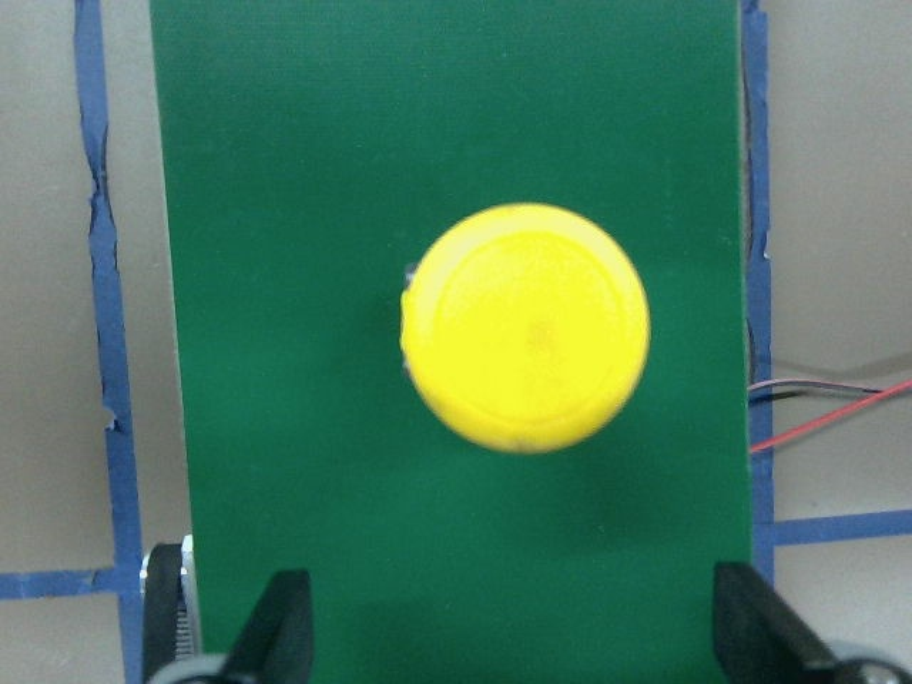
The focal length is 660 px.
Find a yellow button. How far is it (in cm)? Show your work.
Location: (523, 341)
Edges: (525, 204), (525, 452)
Apparent size = 452 - 204 = 248 px
Actual size ≈ 5.3 cm
Depth = focal length · actual size / apparent size = 660 · 5.3 / 248 = 14.1 cm
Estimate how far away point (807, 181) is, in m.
0.244
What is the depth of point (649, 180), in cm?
17.1
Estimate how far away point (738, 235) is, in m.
0.171
